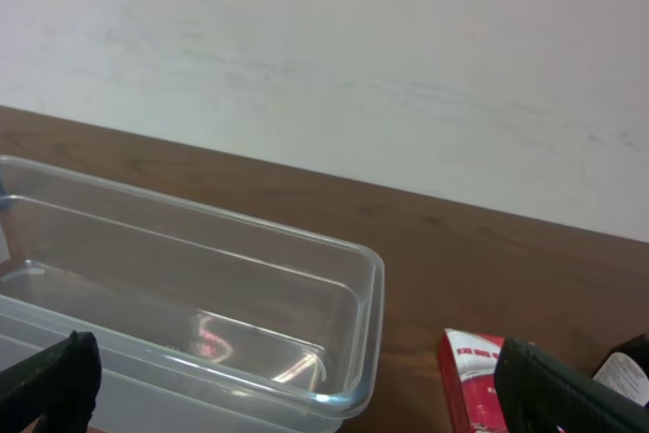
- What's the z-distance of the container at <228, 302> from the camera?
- Looks like 342 millimetres.
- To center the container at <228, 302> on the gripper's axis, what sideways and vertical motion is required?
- The gripper should go 60 millimetres left and 134 millimetres down.
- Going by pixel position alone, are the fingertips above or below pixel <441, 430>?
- In the image, the fingertips are above pixel <441, 430>.
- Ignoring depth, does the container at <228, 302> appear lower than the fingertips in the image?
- No.
